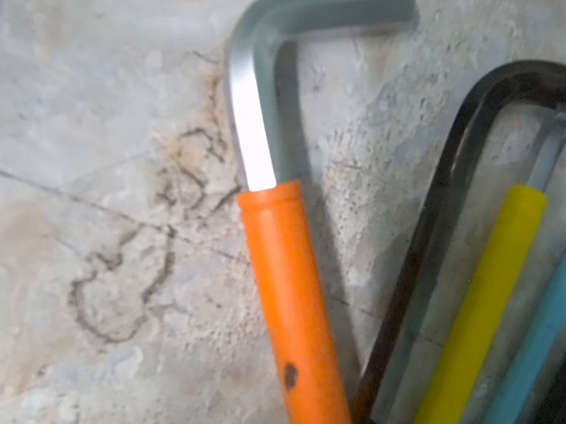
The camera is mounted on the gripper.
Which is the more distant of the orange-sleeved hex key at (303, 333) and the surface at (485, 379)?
The surface at (485, 379)
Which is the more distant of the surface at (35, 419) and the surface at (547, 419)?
The surface at (547, 419)
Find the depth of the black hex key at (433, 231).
9.8 centimeters
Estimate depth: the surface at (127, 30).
8.7 centimeters
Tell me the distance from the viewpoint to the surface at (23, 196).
8.4 centimeters
